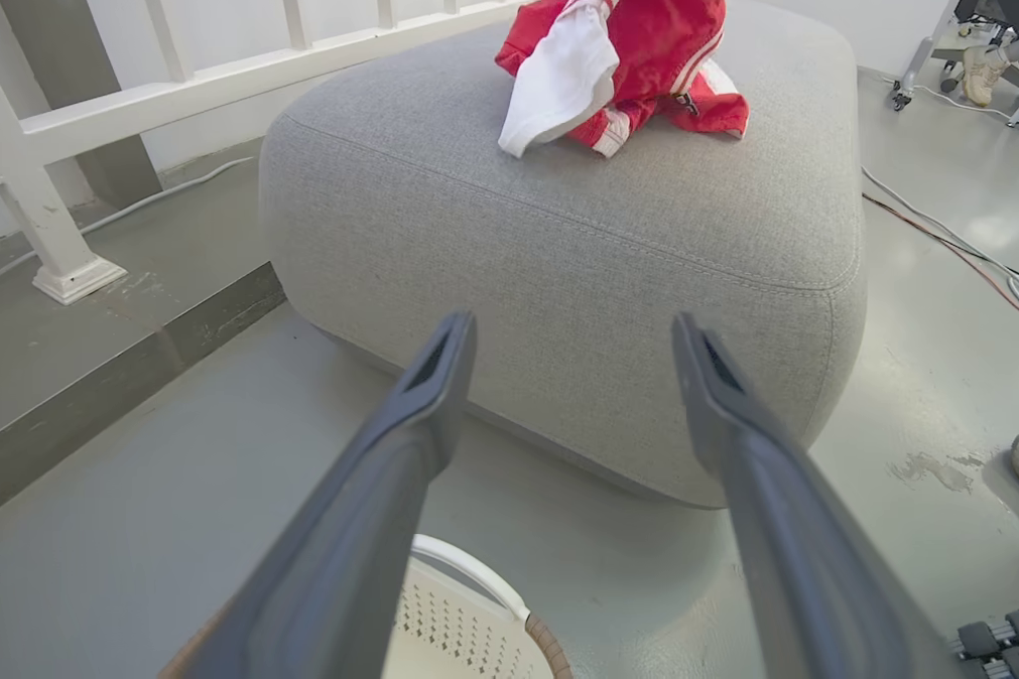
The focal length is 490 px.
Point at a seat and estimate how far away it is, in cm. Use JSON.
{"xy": [566, 235], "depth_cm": 34.2}
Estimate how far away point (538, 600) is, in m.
0.446
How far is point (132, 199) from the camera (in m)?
0.702
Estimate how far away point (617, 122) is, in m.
0.352
